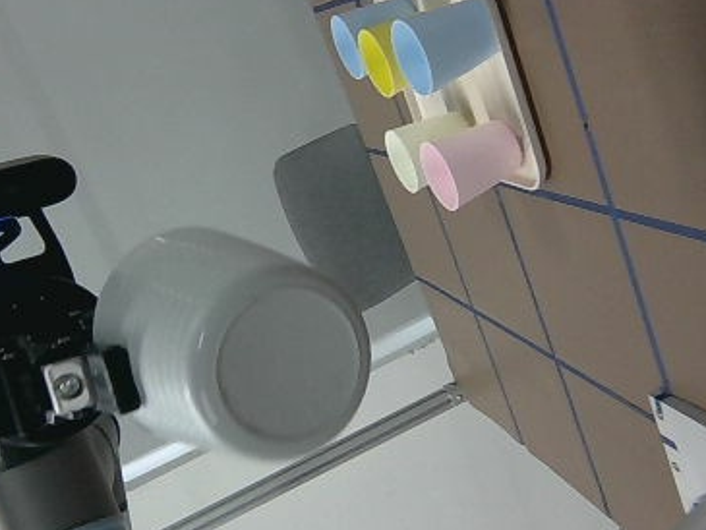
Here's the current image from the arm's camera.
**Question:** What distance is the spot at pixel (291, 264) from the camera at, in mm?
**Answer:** around 288 mm

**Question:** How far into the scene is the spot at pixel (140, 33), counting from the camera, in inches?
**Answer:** around 88 in

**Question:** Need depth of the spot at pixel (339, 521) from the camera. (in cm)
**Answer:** around 244 cm

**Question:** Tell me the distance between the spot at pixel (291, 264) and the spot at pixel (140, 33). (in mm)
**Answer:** around 2097 mm

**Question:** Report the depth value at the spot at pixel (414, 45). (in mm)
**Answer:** around 831 mm

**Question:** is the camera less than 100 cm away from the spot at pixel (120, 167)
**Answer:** no

